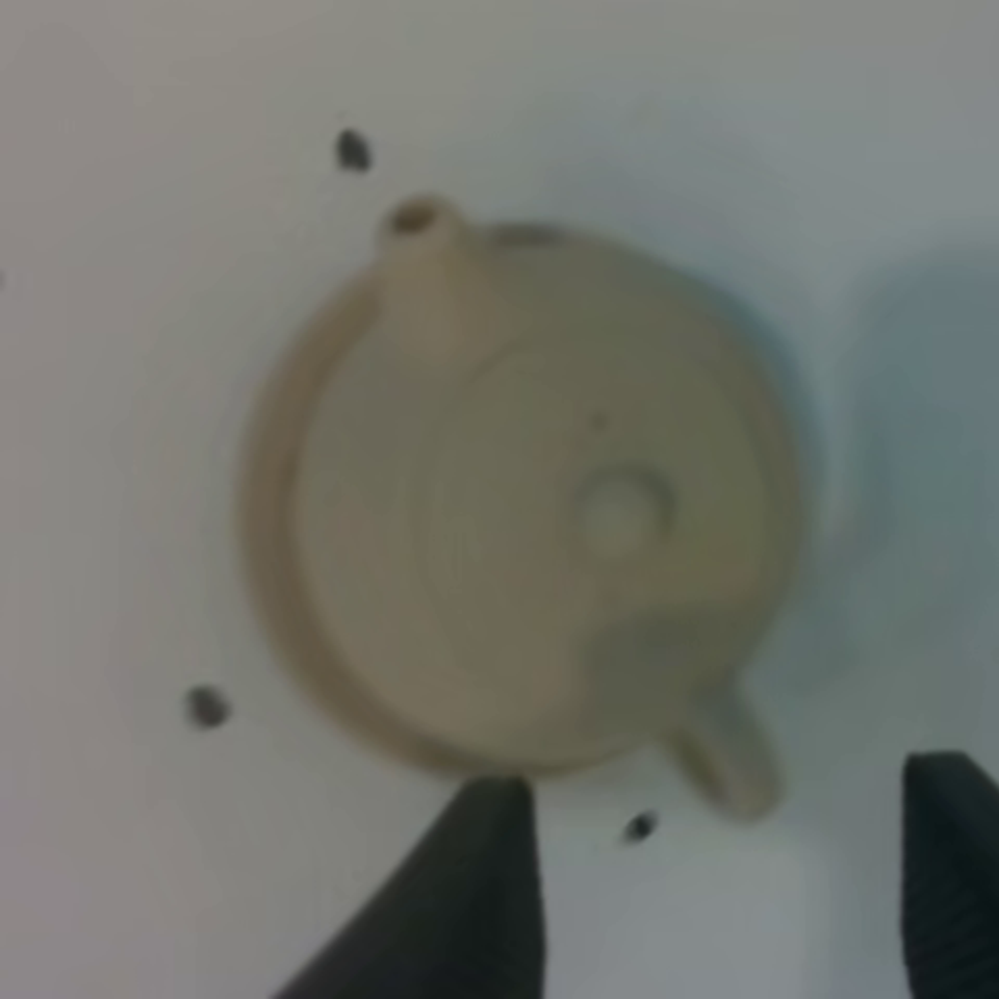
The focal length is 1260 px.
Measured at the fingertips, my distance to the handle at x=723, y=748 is 16 cm.
